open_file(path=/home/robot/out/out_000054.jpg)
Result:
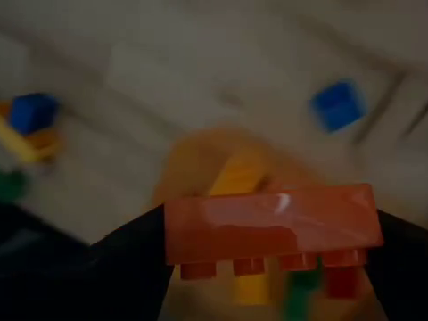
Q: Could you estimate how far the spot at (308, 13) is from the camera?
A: ~21.9 cm
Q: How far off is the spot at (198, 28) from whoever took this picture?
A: ~24.6 cm
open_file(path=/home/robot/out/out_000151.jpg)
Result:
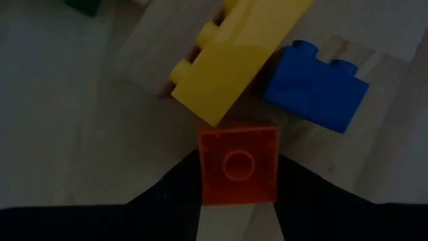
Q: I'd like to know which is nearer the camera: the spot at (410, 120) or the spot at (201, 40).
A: the spot at (201, 40)
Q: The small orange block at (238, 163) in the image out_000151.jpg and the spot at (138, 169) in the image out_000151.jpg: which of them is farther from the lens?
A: the spot at (138, 169) in the image out_000151.jpg
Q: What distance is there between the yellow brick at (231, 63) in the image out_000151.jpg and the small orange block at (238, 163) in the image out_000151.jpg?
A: ~3.8 cm
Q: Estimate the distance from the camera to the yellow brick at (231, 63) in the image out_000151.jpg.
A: ~6.6 cm
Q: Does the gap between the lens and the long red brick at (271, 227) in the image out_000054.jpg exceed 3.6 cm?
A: yes
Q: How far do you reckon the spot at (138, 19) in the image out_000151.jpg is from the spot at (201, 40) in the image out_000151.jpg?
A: ~4.3 cm
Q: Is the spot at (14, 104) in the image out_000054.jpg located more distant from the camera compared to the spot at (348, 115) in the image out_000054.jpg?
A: yes
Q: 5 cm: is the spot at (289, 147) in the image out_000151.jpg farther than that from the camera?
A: yes
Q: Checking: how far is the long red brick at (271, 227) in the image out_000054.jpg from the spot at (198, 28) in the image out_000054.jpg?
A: ~21.1 cm
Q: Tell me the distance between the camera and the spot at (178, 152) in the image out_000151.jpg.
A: ~10.4 cm
